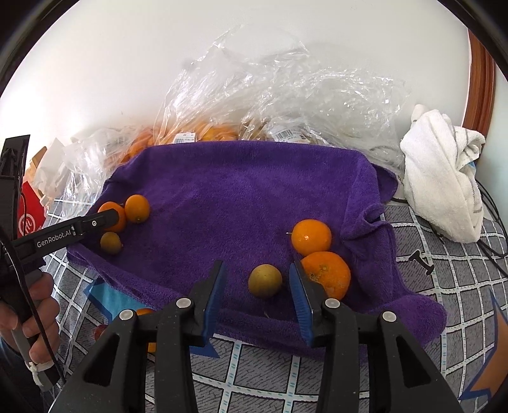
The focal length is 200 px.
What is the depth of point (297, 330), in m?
0.093
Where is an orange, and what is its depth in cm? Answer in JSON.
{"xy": [323, 267], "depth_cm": 12.0}
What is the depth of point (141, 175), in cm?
26.2
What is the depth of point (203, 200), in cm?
22.2
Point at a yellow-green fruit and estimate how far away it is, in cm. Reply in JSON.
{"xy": [265, 280], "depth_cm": 13.1}
